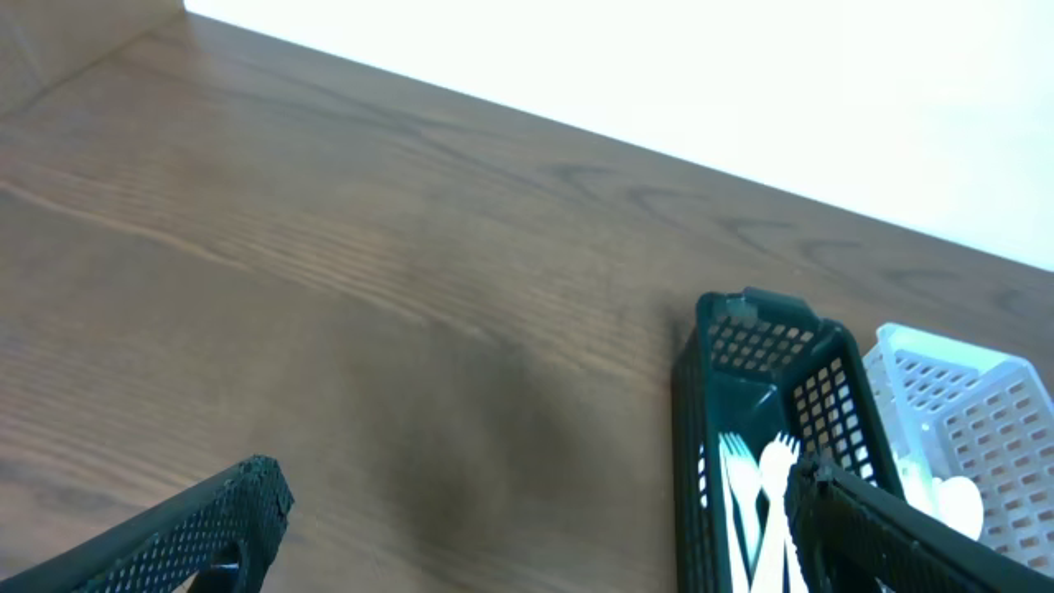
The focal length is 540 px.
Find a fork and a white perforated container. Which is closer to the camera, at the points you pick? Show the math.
Fork: pixel (745, 475), depth ≈ 40.3 cm
White perforated container: pixel (960, 394), depth ≈ 44.9 cm
Compare the depths: 40.3 < 44.9
Answer: fork
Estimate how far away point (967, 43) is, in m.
0.505
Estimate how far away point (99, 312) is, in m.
0.395
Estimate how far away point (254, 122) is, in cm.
55.9
